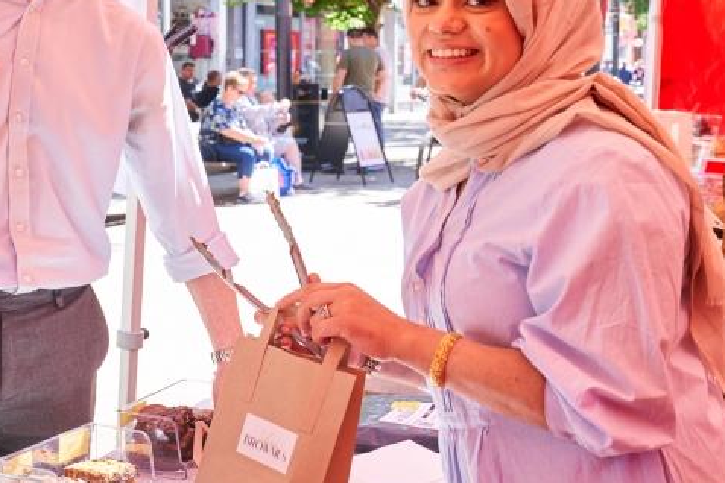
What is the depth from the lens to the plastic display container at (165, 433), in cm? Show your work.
Edges: (177, 378), (177, 477)
Actual size parallel to the image plane: about 18.7 cm
Apparent size = 477 - 378 = 99 px
Focal length: about 1160 px
Depth = focal length * actual size / apparent size = 1160 * 18.7 / 99 = 219.1 cm
